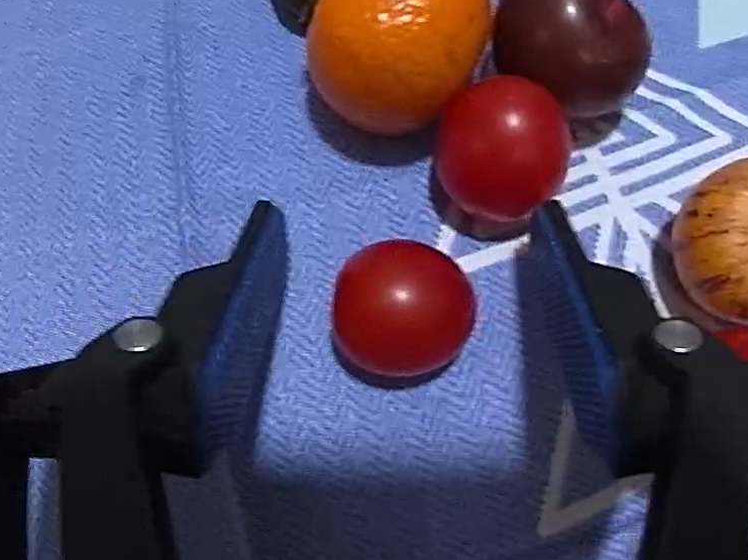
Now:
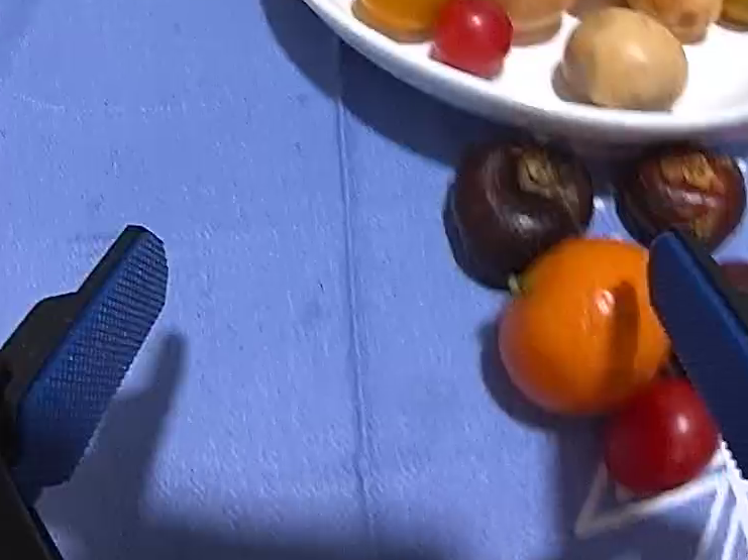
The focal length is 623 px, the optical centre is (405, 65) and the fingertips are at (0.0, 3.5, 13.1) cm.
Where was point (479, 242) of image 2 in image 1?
out of view
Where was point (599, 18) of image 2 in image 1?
out of view
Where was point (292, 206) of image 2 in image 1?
out of view
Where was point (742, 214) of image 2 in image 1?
out of view
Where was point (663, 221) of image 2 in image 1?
out of view
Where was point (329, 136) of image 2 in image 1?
out of view
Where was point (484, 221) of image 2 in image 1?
out of view
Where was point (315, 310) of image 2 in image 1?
[139, 80]
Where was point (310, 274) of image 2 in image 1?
[135, 51]
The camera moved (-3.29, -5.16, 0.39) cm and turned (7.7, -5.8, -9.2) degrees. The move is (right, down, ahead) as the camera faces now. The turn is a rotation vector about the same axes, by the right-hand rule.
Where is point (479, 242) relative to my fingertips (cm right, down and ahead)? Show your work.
Same point in image 1: out of view, so can't triangulate
Estimated depth ≈ 16.4 cm
Right of the camera = (x - centre x) * depth / focal length = (479 - 405) * 16.4 / 623 = 1.9 cm
Down from the camera = (y - centre y) * depth / focal length = (242 - 65) * 16.4 / 623 = 4.7 cm
Offset = (right, down, depth) - fingertips = (1.9, 4.7, 16.4) - (0.0, 3.5, 13.1) = (1.9, 1.2, 3.3) cm
Between the fingers? no
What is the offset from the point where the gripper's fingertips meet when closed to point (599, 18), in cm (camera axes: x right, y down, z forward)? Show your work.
Same point in image 1: out of view, so can't triangulate
Estimated depth ≈ 20.6 cm
Right of the camera ≈ 6.6 cm
Down from the camera ≈ -1.6 cm
Offset = (right, down, depth) - fingertips = (6.6, -1.6, 20.6) - (0.0, 3.5, 13.1) = (6.6, -5.1, 7.5) cm
Between the fingers? no
